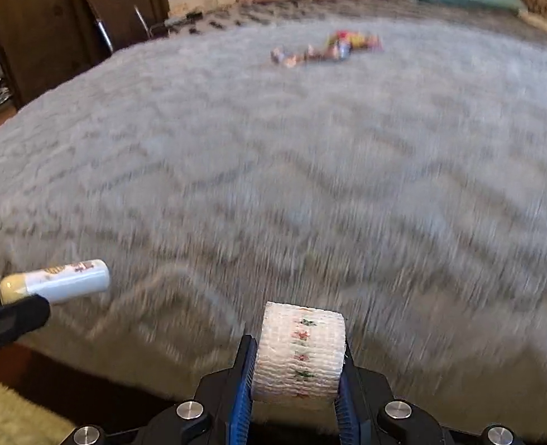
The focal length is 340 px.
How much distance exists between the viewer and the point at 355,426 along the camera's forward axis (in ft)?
0.23

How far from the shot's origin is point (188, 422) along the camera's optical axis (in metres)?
0.07

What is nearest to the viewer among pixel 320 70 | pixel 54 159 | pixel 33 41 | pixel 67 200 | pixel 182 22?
pixel 67 200

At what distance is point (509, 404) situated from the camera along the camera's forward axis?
5.58 inches

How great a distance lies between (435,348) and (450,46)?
1.574 feet

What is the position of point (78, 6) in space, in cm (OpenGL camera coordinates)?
(-92.8, 106.0, -121.2)

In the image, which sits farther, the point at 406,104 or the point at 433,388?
the point at 406,104

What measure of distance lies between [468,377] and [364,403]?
0.347 feet

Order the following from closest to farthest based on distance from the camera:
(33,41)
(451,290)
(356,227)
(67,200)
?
(451,290) → (356,227) → (67,200) → (33,41)

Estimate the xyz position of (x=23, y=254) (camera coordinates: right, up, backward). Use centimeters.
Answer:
(-20.6, -2.0, -22.9)

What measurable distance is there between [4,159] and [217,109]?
1.110 ft

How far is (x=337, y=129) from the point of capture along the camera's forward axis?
23.4cm

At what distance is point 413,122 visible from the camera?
227 mm

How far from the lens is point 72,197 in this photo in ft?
0.80

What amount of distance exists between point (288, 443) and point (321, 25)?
2.574 ft

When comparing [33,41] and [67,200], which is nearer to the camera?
[67,200]

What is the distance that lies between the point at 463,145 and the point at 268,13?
46.80 inches

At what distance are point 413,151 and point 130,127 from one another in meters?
0.27

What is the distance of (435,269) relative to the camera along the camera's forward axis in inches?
5.82

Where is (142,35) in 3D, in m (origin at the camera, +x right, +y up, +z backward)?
(-0.723, 1.045, -1.602)

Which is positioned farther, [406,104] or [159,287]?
[406,104]

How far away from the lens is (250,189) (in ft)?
0.65

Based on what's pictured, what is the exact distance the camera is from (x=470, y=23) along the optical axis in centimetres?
75.0
